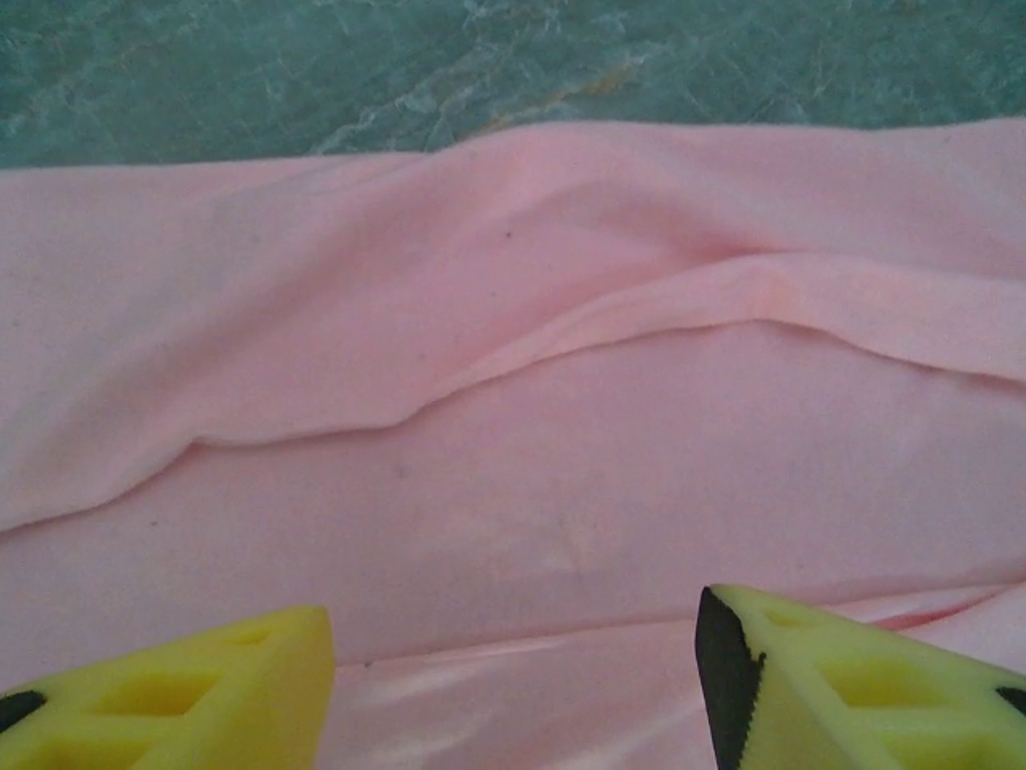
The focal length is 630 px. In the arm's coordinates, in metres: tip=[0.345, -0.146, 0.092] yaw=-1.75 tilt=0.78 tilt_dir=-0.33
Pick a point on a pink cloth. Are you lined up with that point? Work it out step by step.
Pink cloth: pixel (492, 393)
Where the gripper would land, going straight down: (476, 608)
Error right in the image ≈ 0.004 m
Error up in the image ≈ 0.060 m
Image right, in the arm's axes = (cos(yaw), sin(yaw)) = (cos(-1.75), sin(-1.75)) = (-0.178, -0.984)
Image up, in the arm's axes = (-sin(yaw), cos(yaw)) = (0.984, -0.178)
Move = error right · image right + error up · image up = 0.004 · (-0.178, -0.984) + 0.060 · (0.984, -0.178) = (0.058, -0.015) m
Target = tip + move = (0.345, -0.146) + (0.058, -0.015) = (0.403, -0.161) m
Length of the move = √(0.058² + (-0.015)²) = 0.060 m
Lined up (within 0.02 m)? 0.060 ≥ 0.02, so no
